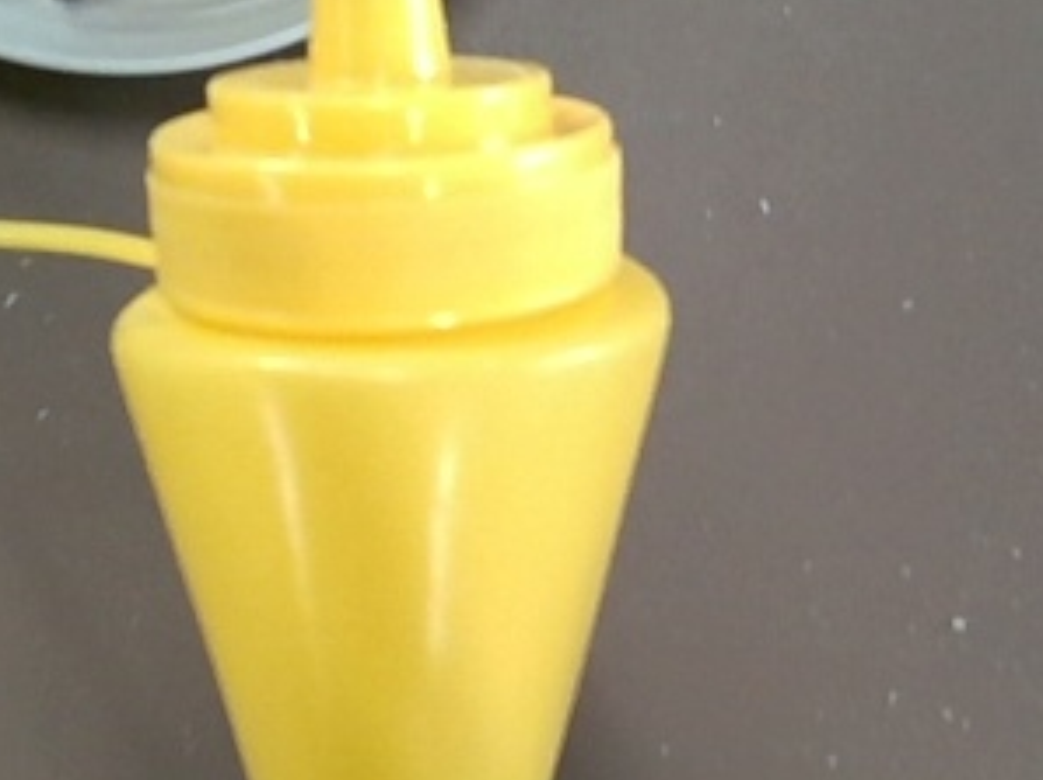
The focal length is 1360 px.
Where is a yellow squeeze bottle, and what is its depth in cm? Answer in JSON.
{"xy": [386, 358], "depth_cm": 9.8}
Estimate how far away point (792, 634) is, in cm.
32.2
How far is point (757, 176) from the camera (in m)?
0.319
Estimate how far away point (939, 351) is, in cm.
32.0
